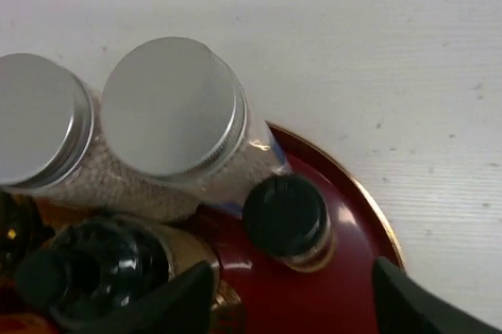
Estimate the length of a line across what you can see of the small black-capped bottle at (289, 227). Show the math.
True size ≈ 3.9 cm
Edges: (273, 256), (313, 185)
Size in pixels = √((313 - 273)² + (256 - 185)²) = 81 px
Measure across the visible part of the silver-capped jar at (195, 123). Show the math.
True size ≈ 5.2 cm
Edges: (139, 173), (239, 85)
Size in pixels = √((239 - 139)² + (173 - 85)²) = 133 px
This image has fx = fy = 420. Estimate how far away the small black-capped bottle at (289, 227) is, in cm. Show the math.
Distance = focal length × true size / size in pixels = 420 × 3.9 / 81 = 20.2 cm
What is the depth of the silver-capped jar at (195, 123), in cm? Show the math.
Distance = focal length × true size / size in pixels = 420 × 5.2 / 133 = 16.4 cm
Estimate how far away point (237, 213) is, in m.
0.259
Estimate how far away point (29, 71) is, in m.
0.173
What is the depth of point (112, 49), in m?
0.343
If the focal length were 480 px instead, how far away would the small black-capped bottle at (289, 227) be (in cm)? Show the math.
Distance = focal length × true size / size in pixels = 480 × 3.9 / 81 = 23.1 cm
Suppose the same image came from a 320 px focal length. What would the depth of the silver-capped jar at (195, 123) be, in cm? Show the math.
Distance = focal length × true size / size in pixels = 320 × 5.2 / 133 = 12.5 cm
